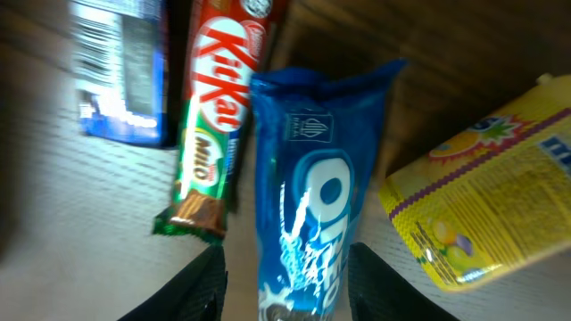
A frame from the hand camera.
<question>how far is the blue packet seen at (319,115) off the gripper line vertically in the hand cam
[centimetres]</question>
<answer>4.3 centimetres up</answer>
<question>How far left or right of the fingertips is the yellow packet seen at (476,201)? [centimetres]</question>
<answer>7.0 centimetres right</answer>
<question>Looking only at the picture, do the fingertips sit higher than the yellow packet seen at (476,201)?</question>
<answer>no</answer>
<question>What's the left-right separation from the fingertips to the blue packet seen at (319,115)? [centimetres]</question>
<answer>1.3 centimetres right</answer>
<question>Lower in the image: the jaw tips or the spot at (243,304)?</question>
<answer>the spot at (243,304)</answer>
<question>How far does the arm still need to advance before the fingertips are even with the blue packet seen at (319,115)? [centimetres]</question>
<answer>roughly 2.6 centimetres</answer>
